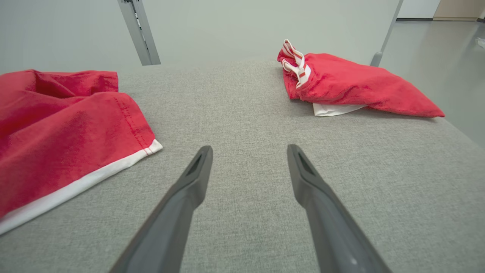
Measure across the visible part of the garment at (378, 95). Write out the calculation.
Actual size ≈ 23.1 cm
Opposite edges: (282, 67), (443, 115)
Apparent size = √((443 - 282)² + (115 - 67)²) = 168 px
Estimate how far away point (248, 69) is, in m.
0.359
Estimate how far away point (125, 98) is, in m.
0.204
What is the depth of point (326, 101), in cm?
23.3
